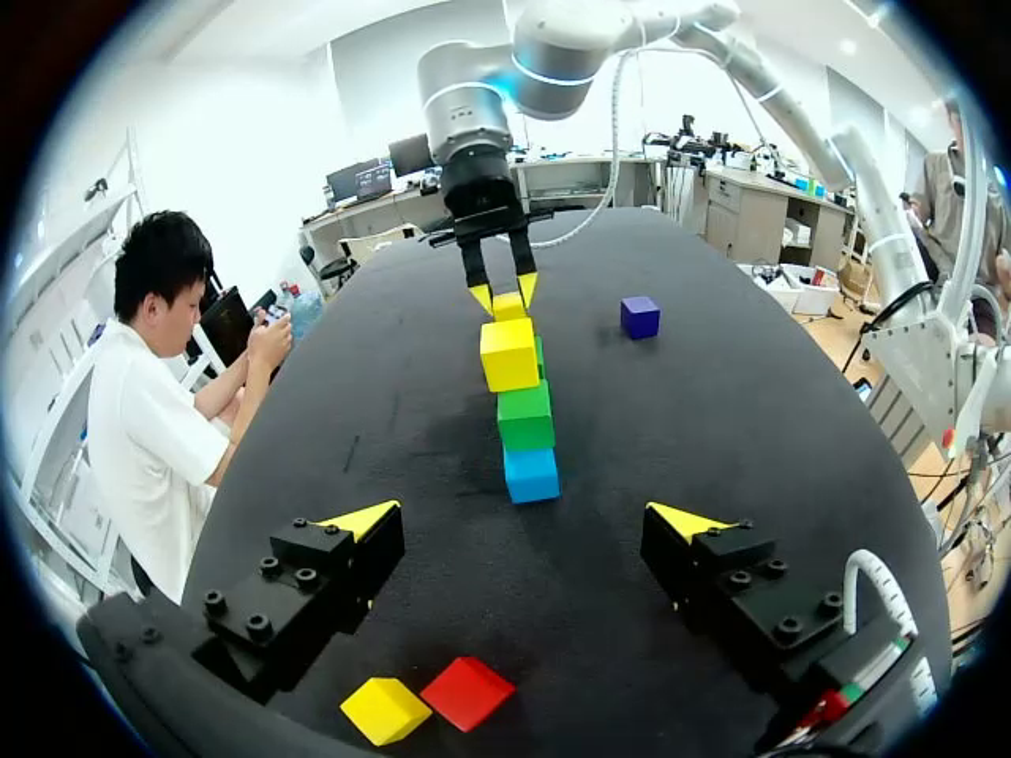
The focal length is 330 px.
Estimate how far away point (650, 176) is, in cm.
231.3
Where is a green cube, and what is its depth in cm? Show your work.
Location: (525, 422)
Opposite edges: (521, 390), (528, 449)
Apparent size = √((528 − 521)² + (449 − 390)²) = 59 px
Real size ≈ 3.6 cm
Distance from the camera = focal length × real size / apparent size = 330 × 3.6 / 59 = 20.1 cm
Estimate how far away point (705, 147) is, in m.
1.446
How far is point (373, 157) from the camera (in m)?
2.400
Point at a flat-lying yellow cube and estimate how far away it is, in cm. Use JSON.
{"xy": [507, 307], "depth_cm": 21.4}
